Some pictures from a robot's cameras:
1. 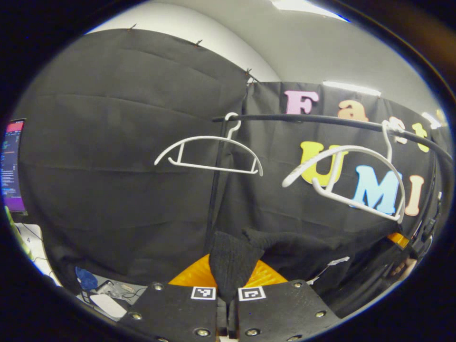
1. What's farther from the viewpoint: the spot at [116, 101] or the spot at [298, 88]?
the spot at [298, 88]
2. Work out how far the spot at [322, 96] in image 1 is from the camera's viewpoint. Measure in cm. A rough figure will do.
approximately 92 centimeters
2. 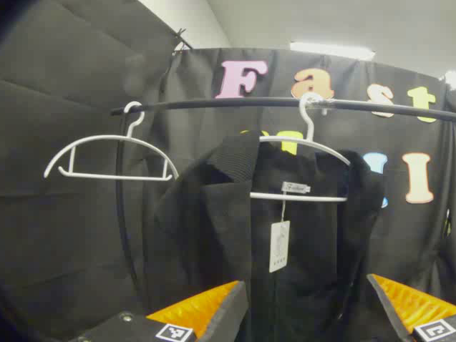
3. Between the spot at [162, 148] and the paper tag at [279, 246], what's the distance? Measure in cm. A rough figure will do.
approximately 114 centimeters
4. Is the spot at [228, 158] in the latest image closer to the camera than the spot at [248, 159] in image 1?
yes
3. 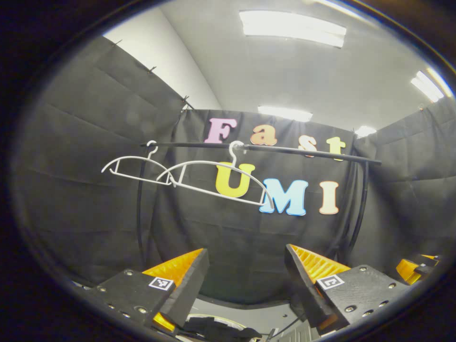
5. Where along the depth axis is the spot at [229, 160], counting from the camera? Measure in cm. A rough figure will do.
approximately 138 centimeters
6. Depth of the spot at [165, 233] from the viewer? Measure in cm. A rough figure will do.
approximately 125 centimeters
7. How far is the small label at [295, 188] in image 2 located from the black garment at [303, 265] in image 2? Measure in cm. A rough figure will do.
approximately 18 centimeters
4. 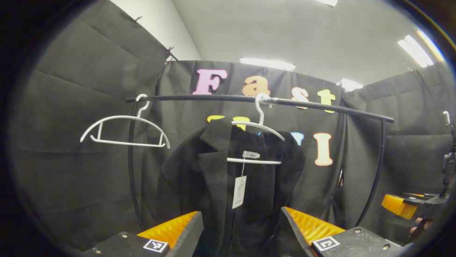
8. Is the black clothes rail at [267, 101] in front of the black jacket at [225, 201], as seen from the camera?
no
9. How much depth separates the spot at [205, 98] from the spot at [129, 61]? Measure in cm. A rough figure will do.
approximately 47 centimeters
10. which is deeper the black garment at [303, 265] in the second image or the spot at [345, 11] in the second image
the spot at [345, 11] in the second image
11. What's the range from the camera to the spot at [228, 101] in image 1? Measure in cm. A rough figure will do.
approximately 117 centimeters
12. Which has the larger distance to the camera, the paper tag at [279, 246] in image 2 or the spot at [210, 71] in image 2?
the spot at [210, 71] in image 2
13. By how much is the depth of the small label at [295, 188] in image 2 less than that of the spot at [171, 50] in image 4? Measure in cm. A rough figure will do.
120 centimeters
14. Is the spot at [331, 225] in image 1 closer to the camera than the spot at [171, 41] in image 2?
yes
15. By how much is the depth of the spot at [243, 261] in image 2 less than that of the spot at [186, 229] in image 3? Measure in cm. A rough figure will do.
100 centimeters
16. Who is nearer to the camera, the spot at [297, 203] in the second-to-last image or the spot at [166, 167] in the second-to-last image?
the spot at [297, 203] in the second-to-last image
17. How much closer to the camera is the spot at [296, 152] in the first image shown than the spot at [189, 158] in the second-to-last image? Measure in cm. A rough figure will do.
47 centimeters
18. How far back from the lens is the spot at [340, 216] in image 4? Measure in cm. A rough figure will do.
approximately 67 centimeters
